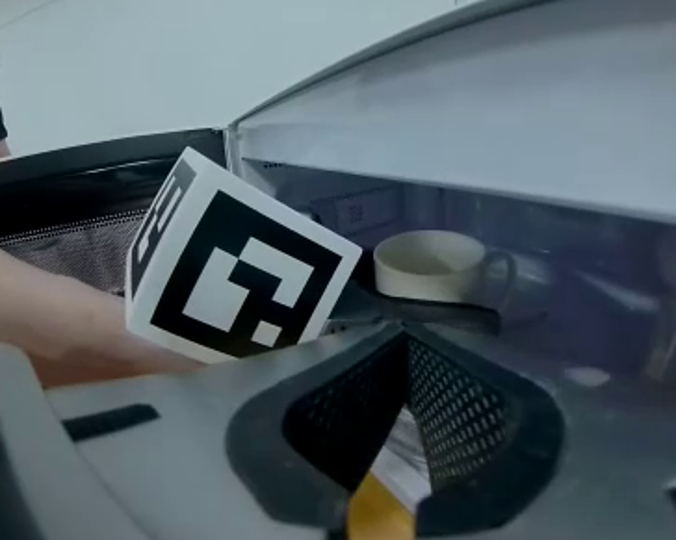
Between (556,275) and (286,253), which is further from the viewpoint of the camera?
(556,275)

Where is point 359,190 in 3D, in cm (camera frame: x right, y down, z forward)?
(2.5, -9.8, 33.8)

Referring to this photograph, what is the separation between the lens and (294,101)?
0.329 feet

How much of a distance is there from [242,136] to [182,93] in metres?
1.694

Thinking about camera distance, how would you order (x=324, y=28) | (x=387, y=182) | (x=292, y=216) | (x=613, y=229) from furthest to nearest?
1. (x=324, y=28)
2. (x=387, y=182)
3. (x=613, y=229)
4. (x=292, y=216)

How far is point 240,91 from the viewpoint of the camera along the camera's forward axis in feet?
4.639

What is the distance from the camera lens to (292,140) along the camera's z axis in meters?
0.115

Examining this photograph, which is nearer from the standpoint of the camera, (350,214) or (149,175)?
(149,175)

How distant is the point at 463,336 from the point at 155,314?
0.352ft

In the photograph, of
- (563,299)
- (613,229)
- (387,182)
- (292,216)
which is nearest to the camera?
(292,216)

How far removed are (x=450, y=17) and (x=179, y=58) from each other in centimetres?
197.9

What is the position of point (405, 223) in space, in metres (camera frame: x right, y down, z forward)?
(0.098, -0.066, 0.398)

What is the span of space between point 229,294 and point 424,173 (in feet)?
0.262

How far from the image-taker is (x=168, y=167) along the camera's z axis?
0.223 metres

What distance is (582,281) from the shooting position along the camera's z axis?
24.6 centimetres

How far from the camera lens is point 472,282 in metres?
0.175

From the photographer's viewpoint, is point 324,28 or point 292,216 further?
point 324,28

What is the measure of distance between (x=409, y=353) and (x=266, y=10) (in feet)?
6.348

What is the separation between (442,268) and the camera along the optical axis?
0.216m

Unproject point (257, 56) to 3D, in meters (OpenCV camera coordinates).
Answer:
(-0.535, -1.182, 1.334)

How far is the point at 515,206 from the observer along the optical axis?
297mm

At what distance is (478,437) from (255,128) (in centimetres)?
19.3

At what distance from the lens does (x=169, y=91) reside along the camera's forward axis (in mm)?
1382
